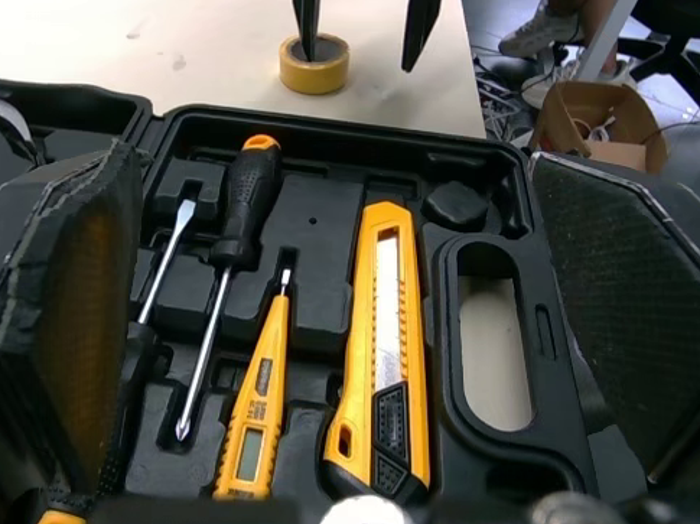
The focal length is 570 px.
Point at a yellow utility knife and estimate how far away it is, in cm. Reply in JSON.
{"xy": [377, 448], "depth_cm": 19.0}
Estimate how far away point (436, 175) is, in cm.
29.1
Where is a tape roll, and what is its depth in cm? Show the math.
Position in the image: (322, 75)
Edge pixels: (280, 64), (348, 64)
Size in pixels = 348 - 280 = 68 px
True size ≈ 4.5 cm
Distance = focal length · true size / size in pixels = 570 · 4.5 / 68 = 37.7 cm
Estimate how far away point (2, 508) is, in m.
0.065
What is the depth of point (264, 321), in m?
0.229
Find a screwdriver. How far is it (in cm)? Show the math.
Position in the image: (251, 440)
Edge pixels: (242, 381), (283, 389)
Size in pixels = √((283 - 242)² + (389 - 381)²) = 42 px
True size ≈ 1.5 cm
Distance = focal length · true size / size in pixels = 570 · 1.5 / 42 = 20.4 cm
